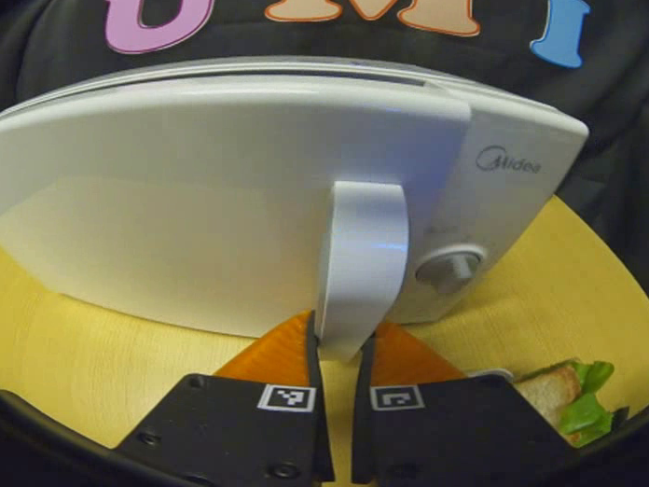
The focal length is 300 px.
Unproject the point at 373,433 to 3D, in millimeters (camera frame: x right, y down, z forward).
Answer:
(12, 57, 63)

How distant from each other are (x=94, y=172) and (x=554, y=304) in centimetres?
44.0

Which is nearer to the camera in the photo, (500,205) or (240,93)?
(240,93)

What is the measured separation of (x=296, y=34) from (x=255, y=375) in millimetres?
506

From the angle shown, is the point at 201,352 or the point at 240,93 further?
the point at 201,352

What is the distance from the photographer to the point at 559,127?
91mm

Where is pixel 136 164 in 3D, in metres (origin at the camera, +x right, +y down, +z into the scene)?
(-0.080, -0.035, 0.104)

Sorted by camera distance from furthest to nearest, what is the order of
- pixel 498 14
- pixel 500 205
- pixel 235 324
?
pixel 498 14
pixel 235 324
pixel 500 205

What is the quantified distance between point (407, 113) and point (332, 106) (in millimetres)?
24

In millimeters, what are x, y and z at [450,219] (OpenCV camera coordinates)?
(62, -12, 138)

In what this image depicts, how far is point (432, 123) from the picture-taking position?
0.083 metres

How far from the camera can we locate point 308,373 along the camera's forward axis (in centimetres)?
9.7

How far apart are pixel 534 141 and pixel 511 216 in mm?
53

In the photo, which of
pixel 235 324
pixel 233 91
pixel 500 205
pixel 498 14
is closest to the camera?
pixel 233 91

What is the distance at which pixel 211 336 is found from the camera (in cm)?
23.7

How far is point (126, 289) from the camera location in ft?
0.631

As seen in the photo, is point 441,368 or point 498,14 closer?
point 441,368

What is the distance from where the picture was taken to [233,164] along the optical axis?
102mm

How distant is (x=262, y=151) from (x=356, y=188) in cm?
3.6

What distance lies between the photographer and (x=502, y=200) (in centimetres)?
12.8

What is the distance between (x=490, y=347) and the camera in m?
0.242

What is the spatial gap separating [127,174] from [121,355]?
207mm

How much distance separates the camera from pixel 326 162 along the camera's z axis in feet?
0.324
